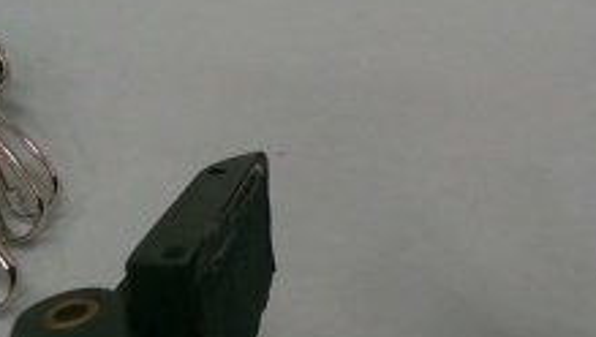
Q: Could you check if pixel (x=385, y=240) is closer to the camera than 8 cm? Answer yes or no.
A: No.
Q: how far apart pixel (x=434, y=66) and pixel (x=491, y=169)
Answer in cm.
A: Around 3.8 cm, point to point.
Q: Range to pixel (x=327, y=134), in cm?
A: Pixel (x=327, y=134) sits about 15.8 cm away.
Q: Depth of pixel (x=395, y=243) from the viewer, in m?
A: Estimated at 0.139 m.
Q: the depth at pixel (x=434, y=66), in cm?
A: It's 16.9 cm away.
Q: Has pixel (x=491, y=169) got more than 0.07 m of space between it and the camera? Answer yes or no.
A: Yes.
